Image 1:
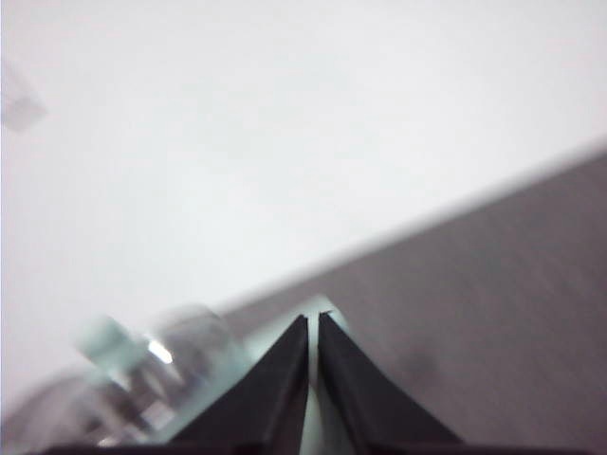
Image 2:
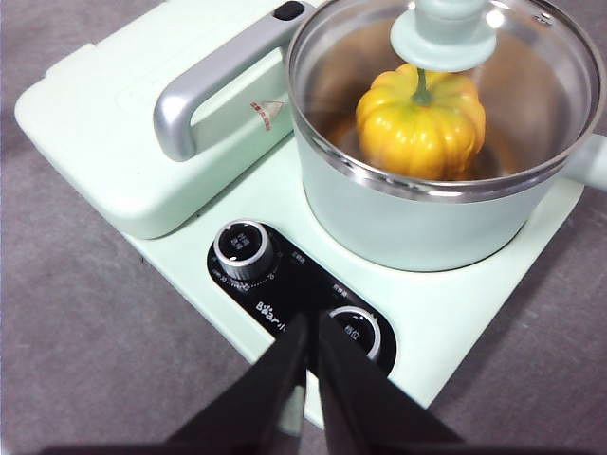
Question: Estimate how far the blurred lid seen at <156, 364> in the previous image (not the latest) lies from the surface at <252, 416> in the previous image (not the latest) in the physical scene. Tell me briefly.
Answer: roughly 293 millimeters

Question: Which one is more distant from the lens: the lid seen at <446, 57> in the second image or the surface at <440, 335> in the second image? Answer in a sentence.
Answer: The surface at <440, 335> in the second image is farther.

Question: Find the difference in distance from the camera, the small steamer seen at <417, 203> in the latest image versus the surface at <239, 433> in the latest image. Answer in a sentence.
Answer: The small steamer seen at <417, 203> in the latest image is 130 millimeters farther back.

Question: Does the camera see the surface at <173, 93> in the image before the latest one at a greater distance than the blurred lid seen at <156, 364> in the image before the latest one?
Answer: Yes.

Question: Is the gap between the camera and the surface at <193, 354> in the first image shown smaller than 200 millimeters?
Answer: No.

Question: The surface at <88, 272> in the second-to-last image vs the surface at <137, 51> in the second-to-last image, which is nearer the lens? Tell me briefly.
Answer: Looks like the surface at <137, 51> in the second-to-last image.

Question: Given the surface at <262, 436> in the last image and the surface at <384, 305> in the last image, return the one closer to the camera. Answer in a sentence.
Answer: The surface at <262, 436> in the last image sits closer.

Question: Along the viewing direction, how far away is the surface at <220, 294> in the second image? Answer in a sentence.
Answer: The surface at <220, 294> in the second image sits about 261 millimeters away.

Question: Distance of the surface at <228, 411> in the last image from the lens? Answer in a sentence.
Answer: Its depth is about 75 millimeters.

